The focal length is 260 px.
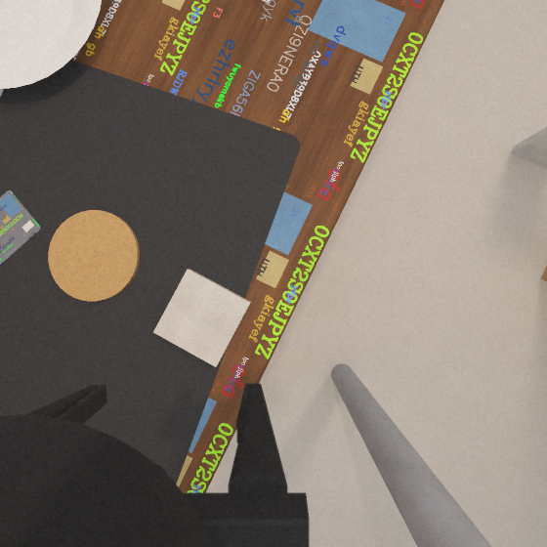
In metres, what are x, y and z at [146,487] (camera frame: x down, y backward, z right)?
(0.030, -0.036, -0.018)

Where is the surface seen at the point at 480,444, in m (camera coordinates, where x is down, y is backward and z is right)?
(0.689, -1.046, 0.831)

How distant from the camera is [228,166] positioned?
0.261 m

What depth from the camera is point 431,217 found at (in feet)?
3.556

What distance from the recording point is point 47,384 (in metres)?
0.260

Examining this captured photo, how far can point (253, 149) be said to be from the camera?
26.0 centimetres

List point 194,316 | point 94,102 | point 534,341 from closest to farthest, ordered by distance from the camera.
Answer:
point 194,316 → point 94,102 → point 534,341

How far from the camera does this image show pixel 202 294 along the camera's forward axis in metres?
0.247

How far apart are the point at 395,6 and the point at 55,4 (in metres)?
0.348

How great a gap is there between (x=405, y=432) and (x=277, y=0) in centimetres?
132.9

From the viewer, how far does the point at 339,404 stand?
1071mm

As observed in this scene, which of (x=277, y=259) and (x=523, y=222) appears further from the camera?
(x=523, y=222)

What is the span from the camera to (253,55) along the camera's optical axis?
0.265m

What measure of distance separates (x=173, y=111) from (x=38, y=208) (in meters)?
0.170

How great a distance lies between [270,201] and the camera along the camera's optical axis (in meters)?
0.258

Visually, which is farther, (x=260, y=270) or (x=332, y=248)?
(x=332, y=248)

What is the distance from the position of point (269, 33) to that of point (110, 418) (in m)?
0.418
